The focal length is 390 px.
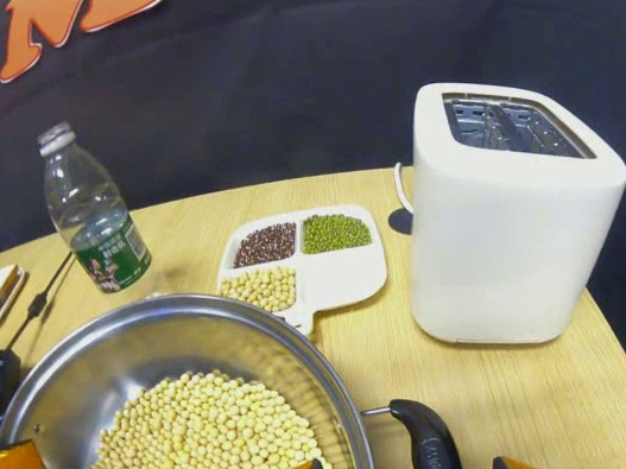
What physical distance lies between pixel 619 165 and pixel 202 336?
274 millimetres

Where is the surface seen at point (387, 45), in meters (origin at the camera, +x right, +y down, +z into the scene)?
(0.085, -0.310, 0.477)

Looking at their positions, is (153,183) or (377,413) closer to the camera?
(377,413)

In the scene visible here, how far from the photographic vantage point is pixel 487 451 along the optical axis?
16.7 centimetres

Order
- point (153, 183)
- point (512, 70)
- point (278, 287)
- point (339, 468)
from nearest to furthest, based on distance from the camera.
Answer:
point (339, 468)
point (278, 287)
point (512, 70)
point (153, 183)

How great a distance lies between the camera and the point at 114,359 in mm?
236

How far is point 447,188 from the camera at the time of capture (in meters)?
0.183

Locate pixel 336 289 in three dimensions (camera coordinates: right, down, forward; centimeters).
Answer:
(1.9, 4.9, 30.0)

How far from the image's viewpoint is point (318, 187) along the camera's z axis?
51.1 centimetres

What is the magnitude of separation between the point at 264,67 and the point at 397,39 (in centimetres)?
18.8

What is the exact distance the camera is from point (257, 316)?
0.208 metres

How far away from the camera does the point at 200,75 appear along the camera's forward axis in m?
0.508

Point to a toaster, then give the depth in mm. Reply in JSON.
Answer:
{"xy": [508, 225], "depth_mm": 177}

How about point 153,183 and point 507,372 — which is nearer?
point 507,372

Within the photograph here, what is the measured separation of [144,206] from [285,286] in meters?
0.451

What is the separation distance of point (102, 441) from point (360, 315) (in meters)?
0.231

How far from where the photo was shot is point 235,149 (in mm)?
590

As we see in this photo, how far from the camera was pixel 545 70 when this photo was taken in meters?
0.440
